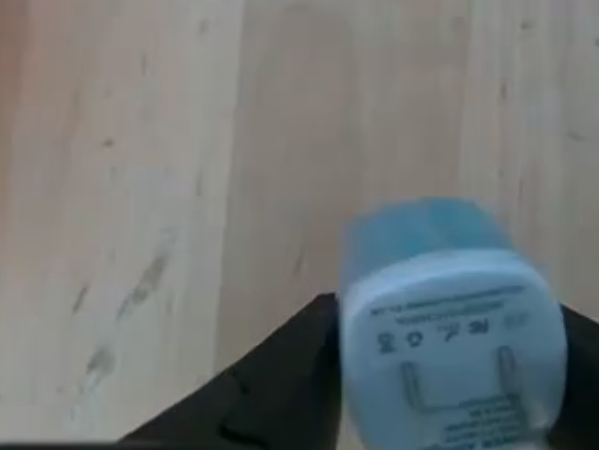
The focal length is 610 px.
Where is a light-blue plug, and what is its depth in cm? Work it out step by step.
Position in the image: (452, 331)
Opposite edges: (339, 333), (565, 326)
Span in pixels = sqrt((565 - 339)**2 + (333 - 326)**2) = 226 px
True span ~ 3.0 cm
Distance from the camera = focal length * true span / span in pixels = 610 * 3.0 / 226 = 8.1 cm
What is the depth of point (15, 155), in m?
0.12
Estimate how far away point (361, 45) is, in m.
0.12
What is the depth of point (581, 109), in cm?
12.2
